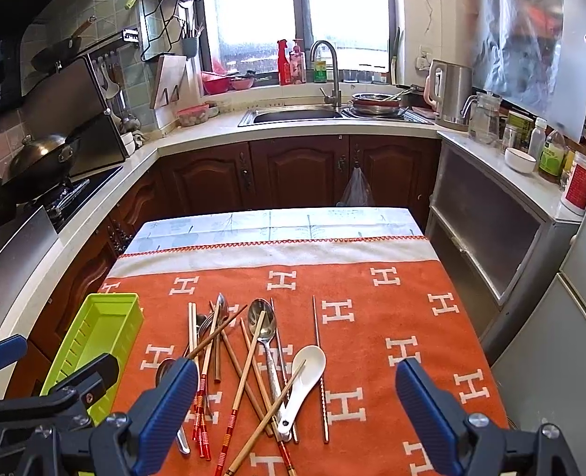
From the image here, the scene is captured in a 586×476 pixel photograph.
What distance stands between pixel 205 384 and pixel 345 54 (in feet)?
5.393

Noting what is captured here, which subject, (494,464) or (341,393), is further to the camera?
(341,393)

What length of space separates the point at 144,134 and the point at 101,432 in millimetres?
1280

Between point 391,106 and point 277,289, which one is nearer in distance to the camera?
point 277,289

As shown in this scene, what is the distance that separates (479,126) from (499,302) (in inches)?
25.48

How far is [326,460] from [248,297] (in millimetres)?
271

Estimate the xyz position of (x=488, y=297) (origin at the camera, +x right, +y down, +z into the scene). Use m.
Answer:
(0.606, 0.161, 0.722)

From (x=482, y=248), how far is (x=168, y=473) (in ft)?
3.107

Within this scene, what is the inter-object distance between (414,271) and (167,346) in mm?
422

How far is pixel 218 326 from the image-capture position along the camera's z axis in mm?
378

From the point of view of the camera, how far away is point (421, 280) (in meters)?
0.444

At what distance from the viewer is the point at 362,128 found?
0.962 meters

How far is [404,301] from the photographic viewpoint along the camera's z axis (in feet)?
1.351

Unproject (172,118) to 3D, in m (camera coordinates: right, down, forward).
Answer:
(-0.557, -0.577, 1.180)

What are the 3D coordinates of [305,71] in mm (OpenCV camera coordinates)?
(62, -907, 1356)

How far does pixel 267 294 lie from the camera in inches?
17.35

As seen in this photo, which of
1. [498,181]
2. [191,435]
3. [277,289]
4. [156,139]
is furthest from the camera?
[156,139]

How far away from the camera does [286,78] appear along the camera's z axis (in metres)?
1.345

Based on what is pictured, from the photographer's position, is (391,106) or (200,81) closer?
(391,106)

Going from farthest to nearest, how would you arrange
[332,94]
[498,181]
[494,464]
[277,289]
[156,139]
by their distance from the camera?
[332,94] → [156,139] → [498,181] → [277,289] → [494,464]

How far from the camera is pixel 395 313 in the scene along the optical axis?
0.393 metres

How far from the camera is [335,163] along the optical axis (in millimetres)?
1044

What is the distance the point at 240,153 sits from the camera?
39.34 inches
